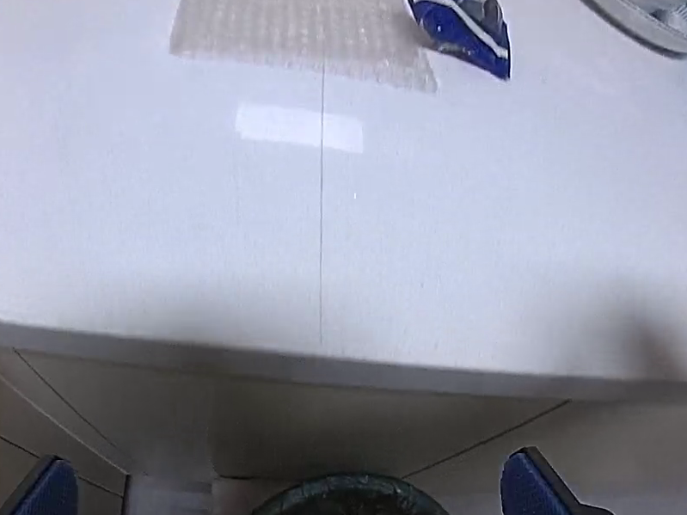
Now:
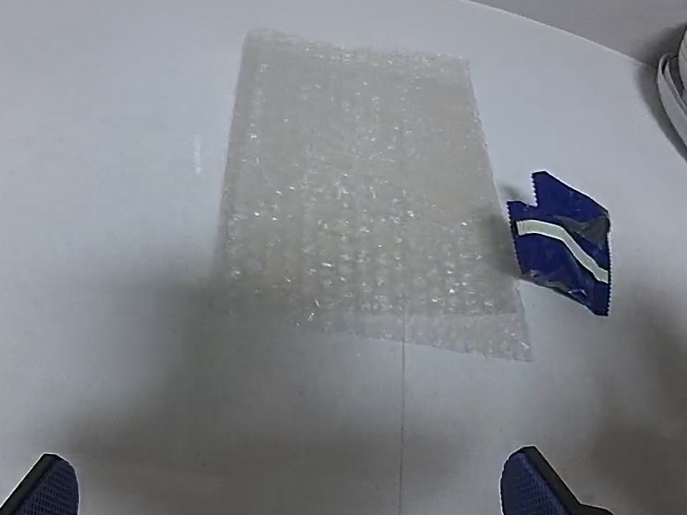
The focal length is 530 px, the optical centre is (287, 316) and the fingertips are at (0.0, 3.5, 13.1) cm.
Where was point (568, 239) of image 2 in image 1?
[461, 10]
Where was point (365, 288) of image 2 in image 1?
[292, 44]
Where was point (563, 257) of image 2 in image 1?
[457, 22]
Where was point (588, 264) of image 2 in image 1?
[487, 40]
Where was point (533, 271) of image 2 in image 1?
[435, 38]
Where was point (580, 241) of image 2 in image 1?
[477, 22]
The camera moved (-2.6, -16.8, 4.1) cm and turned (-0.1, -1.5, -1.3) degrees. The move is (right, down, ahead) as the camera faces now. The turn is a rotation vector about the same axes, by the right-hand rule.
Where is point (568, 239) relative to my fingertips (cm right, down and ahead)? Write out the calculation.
In image 1: (461, 10)
Lens distortion: too large to triangulate
Depth by eye ~ 26.9 cm
Right of the camera ~ 16.0 cm
Down from the camera ~ -4.4 cm
From the fingertips = (right, down, depth) - fingertips = (16.0, -4.4, 26.9) - (0.0, 3.5, 13.1) = (16.0, -7.9, 13.8) cm
Between the fingers? no
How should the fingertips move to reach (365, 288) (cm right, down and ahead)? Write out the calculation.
In image 1: (292, 44)
Lens distortion: too large to triangulate
Depth by eye ~ 28.2 cm
Right of the camera = (x - centre x) * depth / focal length = (365 - 287) * 28.2 / 530 = 4.2 cm
Down from the camera = (y - centre y) * depth / focal length = (288 - 316) * 28.2 / 530 = -1.5 cm
From the fingertips = (right, down, depth) - fingertips = (4.2, -1.5, 28.2) - (0.0, 3.5, 13.1) = (4.2, -5.0, 15.1) cm
Between the fingers? no
